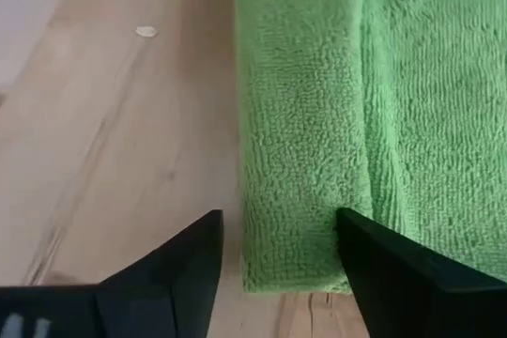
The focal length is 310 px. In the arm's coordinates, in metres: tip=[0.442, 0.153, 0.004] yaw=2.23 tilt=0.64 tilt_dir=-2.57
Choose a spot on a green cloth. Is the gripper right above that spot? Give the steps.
Green cloth: at (394, 87)
Going straight down, the gripper lands at: (283, 221)
Gap right in the image ≈ 0.052 m
Gap up in the image ≈ 0.059 m
Image right, in the arm's axes = (cos(yaw), sin(yaw)) = (cos(2.23), sin(2.23)) = (-0.612, 0.790)
Image up, in the arm's axes = (-sin(yaw), cos(yaw)) = (-0.790, -0.612)
Move = gap right × image right + gap up × image up = 0.052 × (-0.612, 0.790) + 0.059 × (-0.790, -0.612) = (-0.078, 0.005) m
New position = tip + move = (0.442, 0.153) + (-0.078, 0.005) = (0.364, 0.158) m
Length of the move = √((-0.078)² + 0.005²) = 0.078 m
Lined up (within 0.02 m)? 0.078 ≥ 0.02, so no
